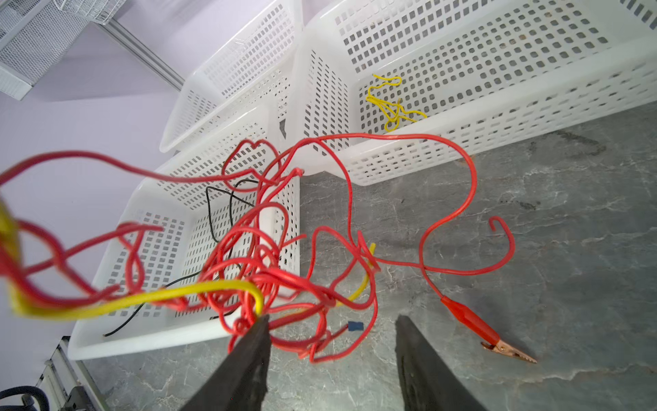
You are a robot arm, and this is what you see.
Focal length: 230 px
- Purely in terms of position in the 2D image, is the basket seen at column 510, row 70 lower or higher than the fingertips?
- The basket seen at column 510, row 70 is higher in the 2D image.
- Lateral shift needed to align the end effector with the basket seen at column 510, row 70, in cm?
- For the fingers to line up with the basket seen at column 510, row 70, the hand should shift 20.0 cm to the right.
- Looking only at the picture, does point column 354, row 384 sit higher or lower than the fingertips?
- In the picture, point column 354, row 384 appears lower than the fingertips.
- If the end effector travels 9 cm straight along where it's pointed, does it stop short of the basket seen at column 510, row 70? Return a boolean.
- True
